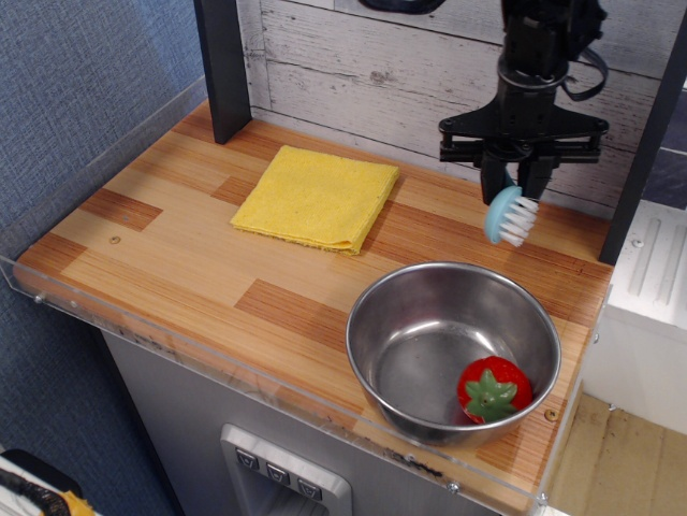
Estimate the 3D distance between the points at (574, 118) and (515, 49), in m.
0.075
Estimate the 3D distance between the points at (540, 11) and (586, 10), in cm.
2.5
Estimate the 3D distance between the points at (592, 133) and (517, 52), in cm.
8.1
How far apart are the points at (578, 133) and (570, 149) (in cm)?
1.8
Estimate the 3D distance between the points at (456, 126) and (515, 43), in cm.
7.0
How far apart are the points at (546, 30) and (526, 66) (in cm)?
2.7
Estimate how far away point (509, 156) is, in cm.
43.1
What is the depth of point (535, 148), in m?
0.426
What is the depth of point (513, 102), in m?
0.387
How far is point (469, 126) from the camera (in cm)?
41.7
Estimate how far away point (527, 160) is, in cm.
43.3
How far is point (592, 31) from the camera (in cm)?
35.7
